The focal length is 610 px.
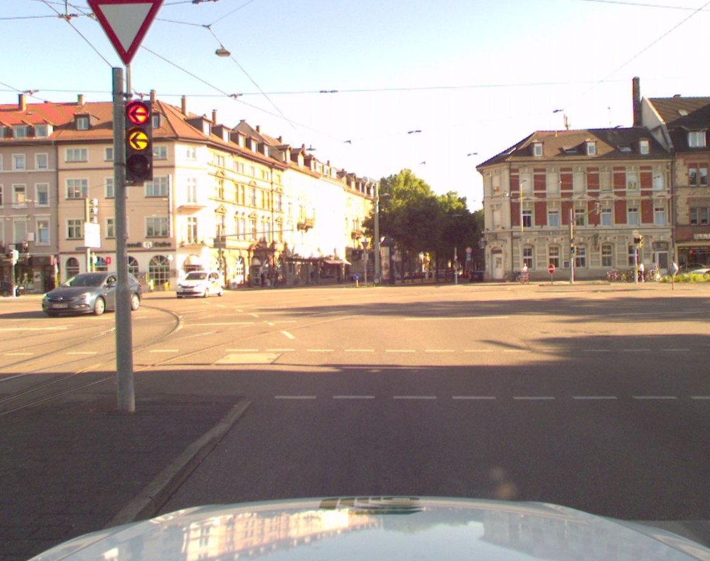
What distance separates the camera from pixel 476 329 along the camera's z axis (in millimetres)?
13955

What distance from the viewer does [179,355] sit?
10383mm

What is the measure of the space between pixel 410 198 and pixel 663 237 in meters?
25.7

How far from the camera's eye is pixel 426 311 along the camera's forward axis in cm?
1928

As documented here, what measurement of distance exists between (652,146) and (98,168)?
52.2 m

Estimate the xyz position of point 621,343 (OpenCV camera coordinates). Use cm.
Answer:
(494, 116, 1133)

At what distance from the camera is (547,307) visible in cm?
1970

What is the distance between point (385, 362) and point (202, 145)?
178 feet

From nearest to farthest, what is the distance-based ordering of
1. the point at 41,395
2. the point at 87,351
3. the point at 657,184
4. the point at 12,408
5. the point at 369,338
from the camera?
the point at 12,408
the point at 41,395
the point at 87,351
the point at 369,338
the point at 657,184

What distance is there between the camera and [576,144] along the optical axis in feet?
193

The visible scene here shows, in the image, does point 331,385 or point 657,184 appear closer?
point 331,385

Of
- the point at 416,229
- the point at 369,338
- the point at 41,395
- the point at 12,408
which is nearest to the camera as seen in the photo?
the point at 12,408

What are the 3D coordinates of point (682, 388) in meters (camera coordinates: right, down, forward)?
(3.96, 1.28, 7.40)

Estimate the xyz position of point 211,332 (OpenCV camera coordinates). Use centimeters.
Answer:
(-327, 117, 1407)

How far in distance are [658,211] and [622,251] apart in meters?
5.01

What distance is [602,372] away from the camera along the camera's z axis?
27.9ft

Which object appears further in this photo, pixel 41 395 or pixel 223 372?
pixel 223 372

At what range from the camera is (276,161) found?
76694 mm

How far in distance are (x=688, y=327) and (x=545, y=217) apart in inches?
1770

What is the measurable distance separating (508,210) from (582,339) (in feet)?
154

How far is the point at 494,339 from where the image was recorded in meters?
12.1

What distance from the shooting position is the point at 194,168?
5879cm

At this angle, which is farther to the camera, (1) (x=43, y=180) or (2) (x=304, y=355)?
(1) (x=43, y=180)
